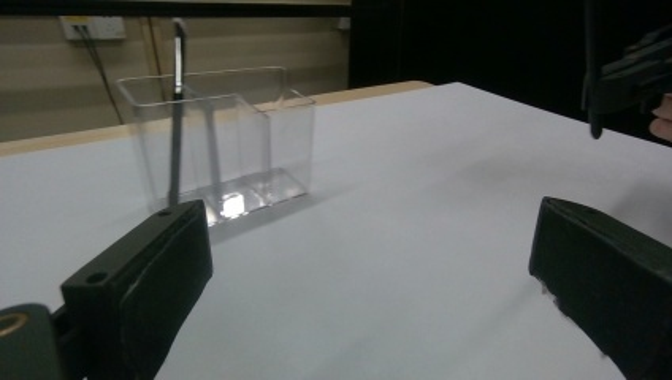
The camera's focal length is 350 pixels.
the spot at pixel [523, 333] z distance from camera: 206 millimeters
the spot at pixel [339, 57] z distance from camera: 1908 millimeters
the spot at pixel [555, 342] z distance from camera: 203 millimeters
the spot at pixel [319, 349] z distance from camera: 187 millimeters
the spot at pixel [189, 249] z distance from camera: 75 millimeters
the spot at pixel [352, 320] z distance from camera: 204 millimeters
